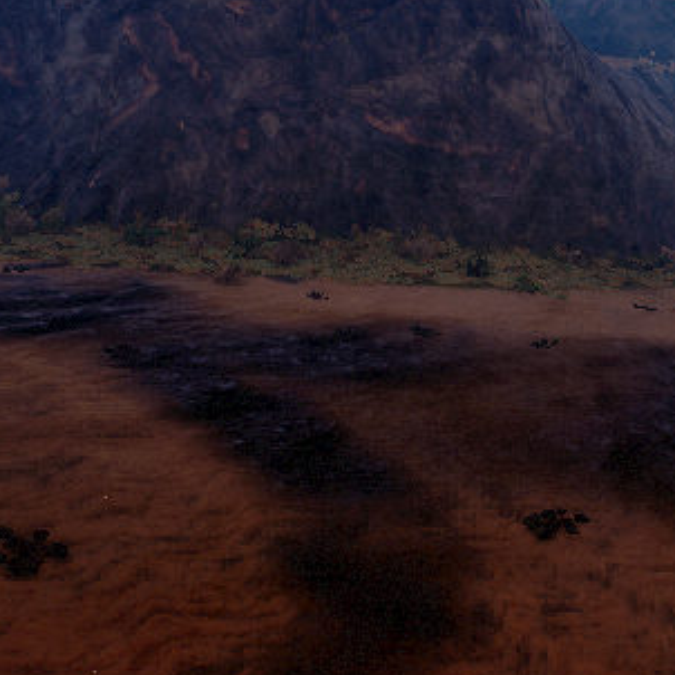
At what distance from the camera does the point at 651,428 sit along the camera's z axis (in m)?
10.5

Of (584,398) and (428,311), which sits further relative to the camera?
(428,311)

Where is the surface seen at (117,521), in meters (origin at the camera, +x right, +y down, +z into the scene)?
(-2.23, 1.97, 7.75)

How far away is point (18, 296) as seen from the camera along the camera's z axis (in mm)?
16444

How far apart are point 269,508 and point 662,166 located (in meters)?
27.2

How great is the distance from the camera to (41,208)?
2577 centimetres

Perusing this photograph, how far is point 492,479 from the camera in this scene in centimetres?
875

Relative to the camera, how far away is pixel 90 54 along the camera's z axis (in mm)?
30615

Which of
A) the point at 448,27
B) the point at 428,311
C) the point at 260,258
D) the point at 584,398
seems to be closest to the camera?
the point at 584,398

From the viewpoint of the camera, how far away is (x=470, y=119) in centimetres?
2679

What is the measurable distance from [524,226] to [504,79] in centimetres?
606

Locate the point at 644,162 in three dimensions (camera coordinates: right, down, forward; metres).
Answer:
(12.69, -7.12, 28.84)

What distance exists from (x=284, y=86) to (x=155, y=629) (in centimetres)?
2386

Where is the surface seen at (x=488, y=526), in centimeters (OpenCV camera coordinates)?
(170, 212, 764)

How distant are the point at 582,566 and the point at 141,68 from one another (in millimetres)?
26575

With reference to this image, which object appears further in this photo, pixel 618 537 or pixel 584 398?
pixel 584 398

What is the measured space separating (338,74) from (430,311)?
13447 mm

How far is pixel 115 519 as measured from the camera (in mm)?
7783

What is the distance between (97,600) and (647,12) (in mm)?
58649

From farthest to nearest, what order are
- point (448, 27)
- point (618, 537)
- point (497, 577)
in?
point (448, 27)
point (618, 537)
point (497, 577)

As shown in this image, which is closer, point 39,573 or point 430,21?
point 39,573

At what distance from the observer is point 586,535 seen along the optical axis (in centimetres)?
744

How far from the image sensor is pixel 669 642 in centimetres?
567
